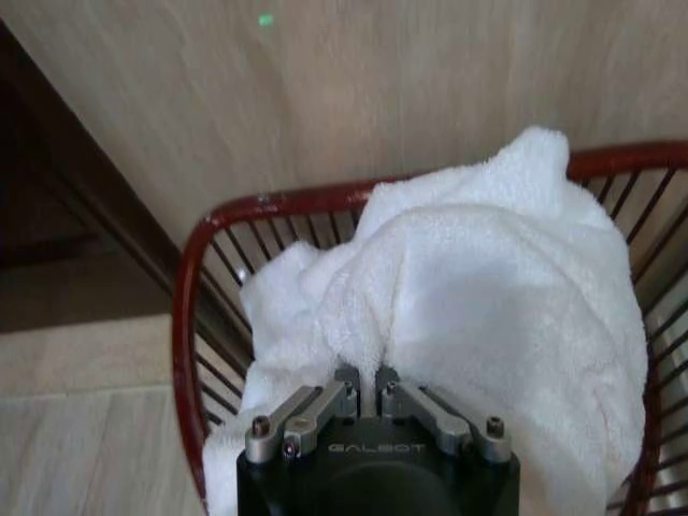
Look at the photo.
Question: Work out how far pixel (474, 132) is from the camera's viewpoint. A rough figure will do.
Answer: 269 millimetres

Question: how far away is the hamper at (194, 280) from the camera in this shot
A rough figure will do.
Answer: 278 millimetres

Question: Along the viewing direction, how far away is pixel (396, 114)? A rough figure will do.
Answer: 259 millimetres

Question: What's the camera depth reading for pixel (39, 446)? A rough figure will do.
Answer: 676 millimetres

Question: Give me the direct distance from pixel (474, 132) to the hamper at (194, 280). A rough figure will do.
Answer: 239 millimetres

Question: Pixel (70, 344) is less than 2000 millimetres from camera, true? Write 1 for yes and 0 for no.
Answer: 1

